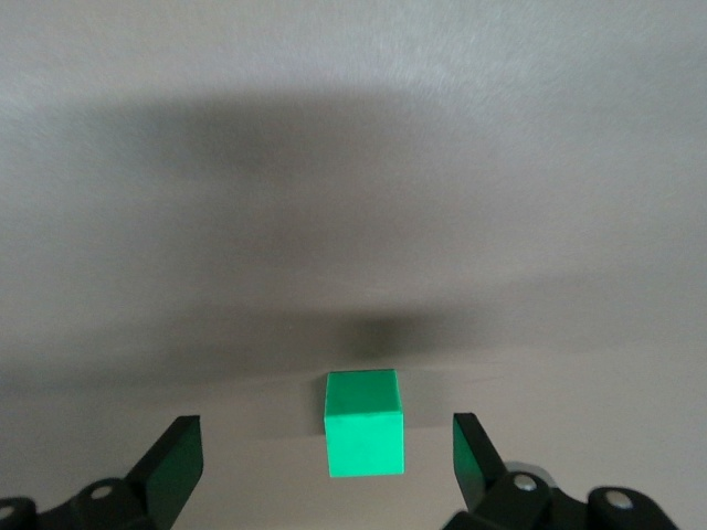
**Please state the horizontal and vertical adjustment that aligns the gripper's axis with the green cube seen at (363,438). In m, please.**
Move 0.014 m right and 0.021 m down.

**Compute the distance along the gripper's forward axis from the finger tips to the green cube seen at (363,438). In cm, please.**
2.6 cm.

